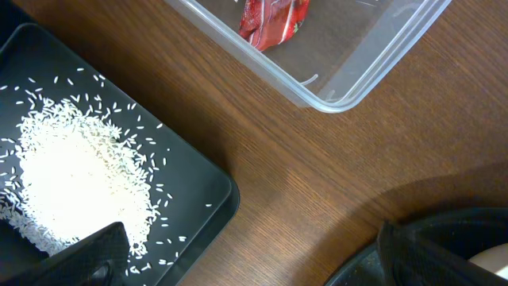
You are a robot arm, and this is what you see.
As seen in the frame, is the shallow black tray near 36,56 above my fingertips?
yes
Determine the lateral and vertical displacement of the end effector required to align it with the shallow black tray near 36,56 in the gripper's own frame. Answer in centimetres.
20.1 cm to the left / 4.1 cm up
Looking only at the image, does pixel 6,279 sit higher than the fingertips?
no
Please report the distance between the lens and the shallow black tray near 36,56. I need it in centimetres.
23.5 cm
